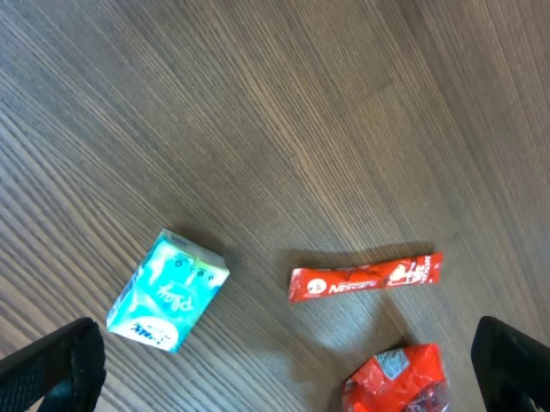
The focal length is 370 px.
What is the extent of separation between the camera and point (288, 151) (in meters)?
0.273

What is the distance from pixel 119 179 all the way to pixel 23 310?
110mm

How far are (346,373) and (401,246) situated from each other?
0.456 feet

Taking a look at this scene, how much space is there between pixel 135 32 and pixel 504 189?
34.4 centimetres

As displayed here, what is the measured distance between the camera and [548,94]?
1.094ft

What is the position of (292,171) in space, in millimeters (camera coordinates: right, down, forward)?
(14, -26, 278)

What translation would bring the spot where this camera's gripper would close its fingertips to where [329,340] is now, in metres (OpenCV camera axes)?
(0.048, 0.091, 0.247)

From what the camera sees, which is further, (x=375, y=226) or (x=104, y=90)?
(x=375, y=226)

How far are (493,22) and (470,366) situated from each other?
366 millimetres

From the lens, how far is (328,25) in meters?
0.253

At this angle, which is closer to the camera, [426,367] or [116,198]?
[116,198]

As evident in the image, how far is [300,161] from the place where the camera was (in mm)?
278

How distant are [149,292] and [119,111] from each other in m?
0.116

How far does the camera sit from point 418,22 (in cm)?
27.2

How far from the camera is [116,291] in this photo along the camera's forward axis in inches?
10.43

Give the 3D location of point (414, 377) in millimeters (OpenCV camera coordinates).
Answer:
(135, 166, 354)

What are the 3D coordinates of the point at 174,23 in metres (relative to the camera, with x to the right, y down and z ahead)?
(-0.060, -0.110, 0.225)

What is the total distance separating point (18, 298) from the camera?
247 mm

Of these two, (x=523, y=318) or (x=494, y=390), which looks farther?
(x=523, y=318)

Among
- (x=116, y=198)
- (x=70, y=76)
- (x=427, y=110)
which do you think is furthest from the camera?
(x=427, y=110)

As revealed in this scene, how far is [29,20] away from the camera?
204 millimetres

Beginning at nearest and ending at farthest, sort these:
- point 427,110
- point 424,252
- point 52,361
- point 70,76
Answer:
point 52,361 < point 70,76 < point 427,110 < point 424,252

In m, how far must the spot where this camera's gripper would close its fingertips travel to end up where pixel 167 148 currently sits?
0.182

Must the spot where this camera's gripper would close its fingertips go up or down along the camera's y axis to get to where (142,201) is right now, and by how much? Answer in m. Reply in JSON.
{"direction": "up", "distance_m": 0.037}

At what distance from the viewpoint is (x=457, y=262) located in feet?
1.192

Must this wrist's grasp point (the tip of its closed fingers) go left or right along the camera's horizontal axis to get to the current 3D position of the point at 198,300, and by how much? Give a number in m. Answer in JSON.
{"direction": "left", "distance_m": 0.054}

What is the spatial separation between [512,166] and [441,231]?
0.095 meters
